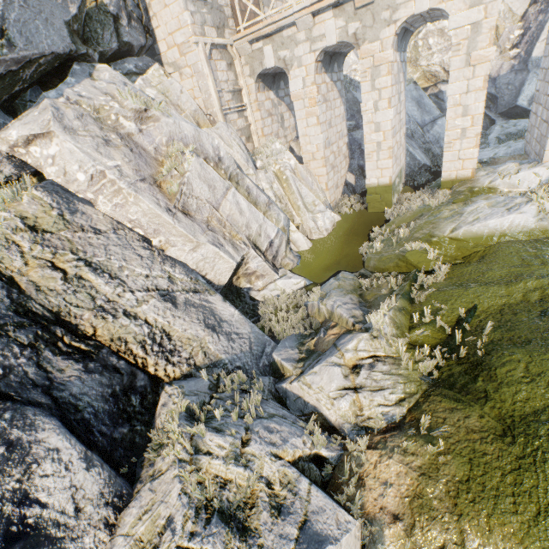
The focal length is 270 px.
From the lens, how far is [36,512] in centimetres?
317

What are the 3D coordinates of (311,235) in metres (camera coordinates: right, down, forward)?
(1.71, -1.79, 12.55)

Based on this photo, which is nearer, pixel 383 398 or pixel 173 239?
pixel 383 398

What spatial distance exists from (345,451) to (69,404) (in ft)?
14.8

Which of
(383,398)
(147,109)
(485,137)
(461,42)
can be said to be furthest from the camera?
(485,137)

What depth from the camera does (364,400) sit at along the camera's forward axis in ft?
16.9

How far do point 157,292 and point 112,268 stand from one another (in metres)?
1.08

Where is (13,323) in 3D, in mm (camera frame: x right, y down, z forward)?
(-4185, 790, 4398)

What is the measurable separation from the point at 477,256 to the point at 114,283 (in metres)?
8.92

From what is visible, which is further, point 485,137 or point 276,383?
point 485,137

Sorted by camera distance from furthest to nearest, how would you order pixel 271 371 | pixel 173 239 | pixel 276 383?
pixel 173 239, pixel 271 371, pixel 276 383

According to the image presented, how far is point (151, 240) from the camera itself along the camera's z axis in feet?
24.2

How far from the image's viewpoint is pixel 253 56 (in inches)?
479

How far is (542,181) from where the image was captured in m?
9.25

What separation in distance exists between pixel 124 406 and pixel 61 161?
581 cm

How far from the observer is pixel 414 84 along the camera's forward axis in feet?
63.7

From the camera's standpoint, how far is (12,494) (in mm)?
3129

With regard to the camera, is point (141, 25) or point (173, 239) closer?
point (173, 239)

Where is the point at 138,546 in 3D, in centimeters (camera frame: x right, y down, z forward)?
(-162, 325, 327)

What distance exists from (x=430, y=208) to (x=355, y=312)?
6.35 metres

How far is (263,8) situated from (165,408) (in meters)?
18.4

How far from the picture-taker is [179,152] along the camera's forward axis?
8.02 m

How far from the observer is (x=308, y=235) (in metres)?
12.7
